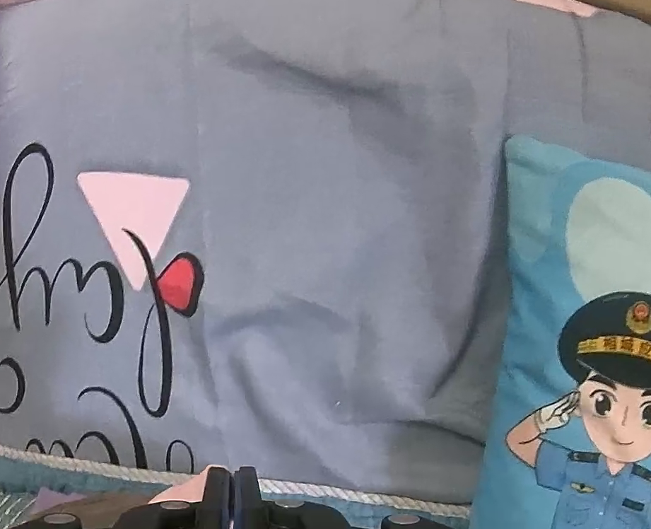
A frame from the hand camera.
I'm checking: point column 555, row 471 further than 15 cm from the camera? yes
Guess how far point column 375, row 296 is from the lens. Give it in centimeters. roughly 39.6 cm
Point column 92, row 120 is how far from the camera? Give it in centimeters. roughly 41.1 cm
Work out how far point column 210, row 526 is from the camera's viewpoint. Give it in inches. roughly 3.4 in
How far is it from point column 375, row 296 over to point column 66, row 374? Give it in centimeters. roughly 28.8 cm
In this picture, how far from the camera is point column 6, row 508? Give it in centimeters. roughly 38.3 cm
